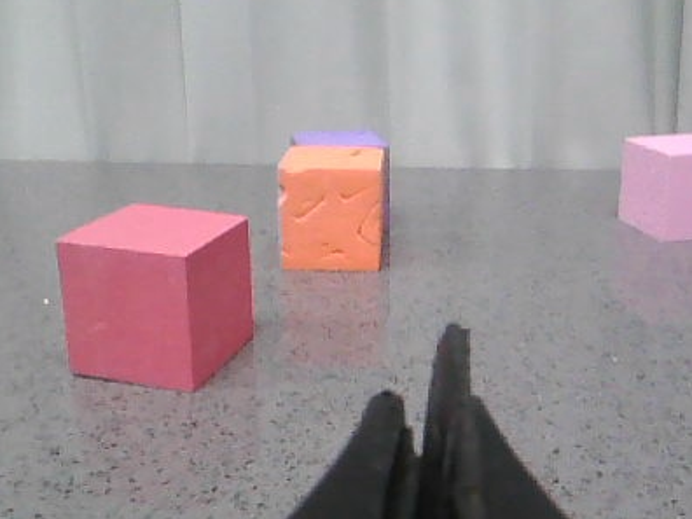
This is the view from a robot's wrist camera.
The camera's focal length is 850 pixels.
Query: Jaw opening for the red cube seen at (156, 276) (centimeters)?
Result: 8.2 centimeters.
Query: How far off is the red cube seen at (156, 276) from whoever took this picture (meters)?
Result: 0.352 meters.
